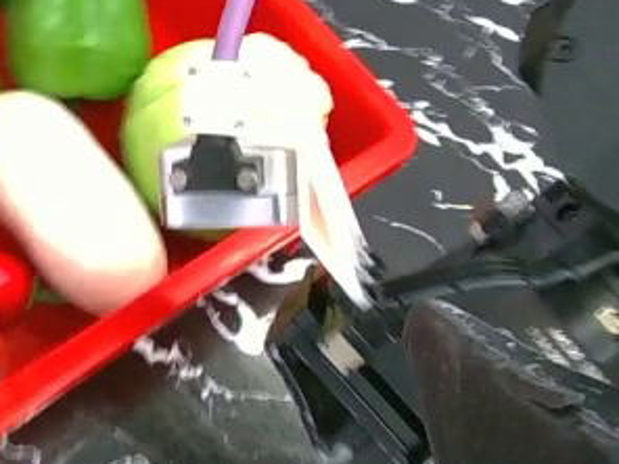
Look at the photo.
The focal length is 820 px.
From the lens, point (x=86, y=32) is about 0.37 metres away.
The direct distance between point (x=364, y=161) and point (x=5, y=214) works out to 0.16 metres.
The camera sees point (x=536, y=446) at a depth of 0.10 metres.
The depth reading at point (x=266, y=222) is 0.22 metres.
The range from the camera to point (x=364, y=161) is 0.37 metres.
